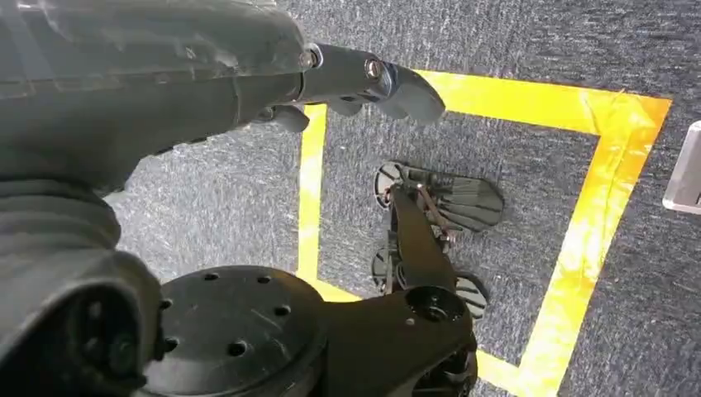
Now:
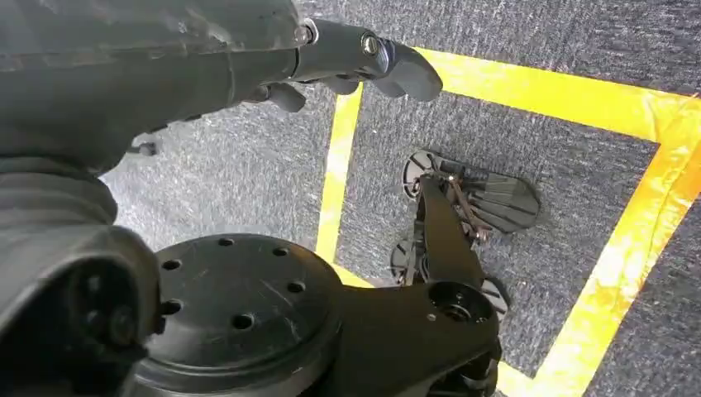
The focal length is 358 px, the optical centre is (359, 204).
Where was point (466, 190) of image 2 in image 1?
[435, 195]
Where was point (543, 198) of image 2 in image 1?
[506, 195]
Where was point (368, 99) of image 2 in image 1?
[333, 117]
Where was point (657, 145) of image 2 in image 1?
[598, 137]
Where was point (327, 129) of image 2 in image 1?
[296, 149]
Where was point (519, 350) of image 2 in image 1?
[502, 341]
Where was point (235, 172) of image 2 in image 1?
[209, 200]
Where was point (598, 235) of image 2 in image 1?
[558, 224]
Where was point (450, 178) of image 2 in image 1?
[419, 185]
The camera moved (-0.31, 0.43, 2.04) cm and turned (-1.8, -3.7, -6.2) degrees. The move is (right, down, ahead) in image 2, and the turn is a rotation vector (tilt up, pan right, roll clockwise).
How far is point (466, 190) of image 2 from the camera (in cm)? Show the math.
Match in image 1: (435, 195)
Lens distortion: small
With the camera's turn undone = (435, 195) rotated by (1.8, 3.7, 6.2) degrees = (461, 193)
Disparity in x = 461 - 466 = -5 px, too small to triangulate
Depth by eye ~ 54.2 cm
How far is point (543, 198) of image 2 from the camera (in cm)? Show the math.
Match in image 1: (506, 195)
Lens distortion: small
With the camera's turn undone = (506, 195) rotated by (1.8, 3.7, 6.2) degrees = (535, 201)
Disparity in x = 535 - 543 = -8 px, too small to triangulate
Depth by eye ~ 49.6 cm
